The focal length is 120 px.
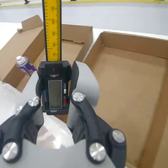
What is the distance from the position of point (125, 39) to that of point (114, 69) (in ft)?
0.328

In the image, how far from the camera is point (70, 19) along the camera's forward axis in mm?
1876

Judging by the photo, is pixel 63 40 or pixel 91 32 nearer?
pixel 91 32

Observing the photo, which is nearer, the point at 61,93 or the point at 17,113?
the point at 17,113

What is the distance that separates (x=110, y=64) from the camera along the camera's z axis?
402mm

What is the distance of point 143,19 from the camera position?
1603 mm

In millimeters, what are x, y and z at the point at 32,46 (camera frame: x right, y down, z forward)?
(-209, -157, 436)

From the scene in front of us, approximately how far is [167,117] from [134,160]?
115 mm

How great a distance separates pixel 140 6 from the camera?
68.03 inches

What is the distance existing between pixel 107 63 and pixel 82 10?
6.452 feet

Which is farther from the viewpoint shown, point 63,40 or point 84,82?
point 63,40

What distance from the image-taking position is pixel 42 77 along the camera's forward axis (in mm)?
108

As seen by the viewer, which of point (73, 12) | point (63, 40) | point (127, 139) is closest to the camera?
point (127, 139)

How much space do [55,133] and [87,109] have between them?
0.279m

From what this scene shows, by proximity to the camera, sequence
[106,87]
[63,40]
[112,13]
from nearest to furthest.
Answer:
[106,87]
[63,40]
[112,13]

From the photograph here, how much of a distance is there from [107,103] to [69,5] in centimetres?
239.4

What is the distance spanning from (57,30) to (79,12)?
2.192 m

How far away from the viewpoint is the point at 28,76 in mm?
427

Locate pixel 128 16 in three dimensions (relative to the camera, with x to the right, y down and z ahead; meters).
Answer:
(0.629, -0.932, 1.665)

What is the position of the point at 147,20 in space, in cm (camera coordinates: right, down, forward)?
(82.1, -81.5, 157.7)

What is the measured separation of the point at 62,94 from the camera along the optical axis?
0.122 meters

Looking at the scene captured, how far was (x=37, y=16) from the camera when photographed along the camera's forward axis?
0.453 metres

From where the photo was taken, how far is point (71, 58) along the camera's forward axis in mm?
438
